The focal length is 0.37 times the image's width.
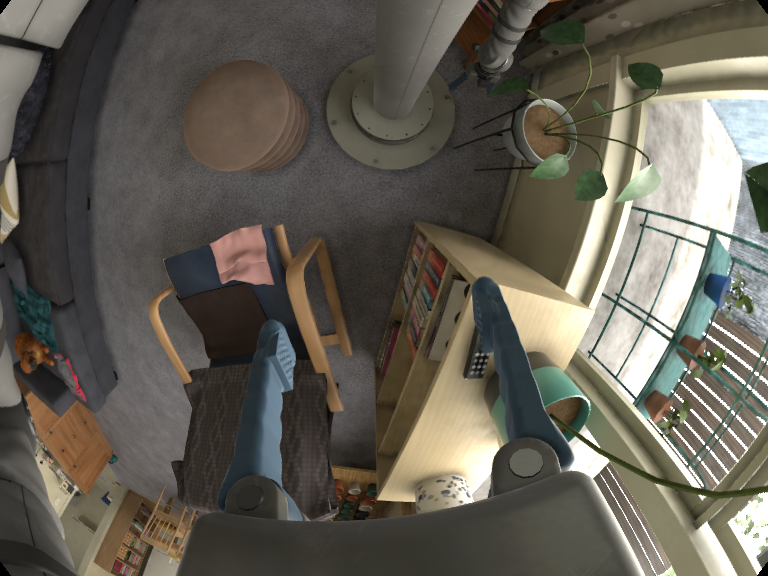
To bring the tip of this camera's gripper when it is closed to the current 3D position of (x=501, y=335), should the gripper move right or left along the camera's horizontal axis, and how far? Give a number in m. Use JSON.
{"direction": "right", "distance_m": 0.054}

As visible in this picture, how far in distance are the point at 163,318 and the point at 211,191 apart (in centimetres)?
86.0

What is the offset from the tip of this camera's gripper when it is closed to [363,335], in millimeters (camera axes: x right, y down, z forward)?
(-102, 222, 1261)

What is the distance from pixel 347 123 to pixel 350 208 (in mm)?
373

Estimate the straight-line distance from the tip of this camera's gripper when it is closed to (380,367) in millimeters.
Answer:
1251

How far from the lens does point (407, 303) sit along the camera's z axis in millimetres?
1127

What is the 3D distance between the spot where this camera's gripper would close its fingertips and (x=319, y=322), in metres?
1.27

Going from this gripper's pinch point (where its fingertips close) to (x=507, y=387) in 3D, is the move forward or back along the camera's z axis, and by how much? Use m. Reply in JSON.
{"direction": "back", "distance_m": 0.084}

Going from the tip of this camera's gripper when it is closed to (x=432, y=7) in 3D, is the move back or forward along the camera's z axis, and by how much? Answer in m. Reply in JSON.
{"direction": "forward", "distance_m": 0.058}

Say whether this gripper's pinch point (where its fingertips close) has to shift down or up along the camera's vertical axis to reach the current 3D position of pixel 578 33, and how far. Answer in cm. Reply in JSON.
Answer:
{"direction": "up", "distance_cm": 46.2}

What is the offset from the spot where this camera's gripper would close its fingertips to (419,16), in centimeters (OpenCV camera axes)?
(5.2, -39.4, 8.6)

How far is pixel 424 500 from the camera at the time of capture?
0.65 m

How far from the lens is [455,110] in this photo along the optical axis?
105.6 centimetres

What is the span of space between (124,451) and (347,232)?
12.379 ft

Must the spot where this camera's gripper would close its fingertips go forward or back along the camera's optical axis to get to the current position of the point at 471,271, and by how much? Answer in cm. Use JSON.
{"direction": "forward", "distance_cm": 36.5}

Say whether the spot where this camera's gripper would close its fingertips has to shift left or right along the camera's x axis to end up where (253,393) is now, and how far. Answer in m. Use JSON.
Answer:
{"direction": "left", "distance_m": 0.055}

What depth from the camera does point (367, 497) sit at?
1.50 metres

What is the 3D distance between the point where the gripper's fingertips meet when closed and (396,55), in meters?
0.52

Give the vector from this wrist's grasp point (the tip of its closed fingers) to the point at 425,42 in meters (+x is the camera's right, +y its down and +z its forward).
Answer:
(0.071, -0.422, 0.163)

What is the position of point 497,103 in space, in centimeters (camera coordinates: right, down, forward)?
(52.0, -84.6, 104.0)
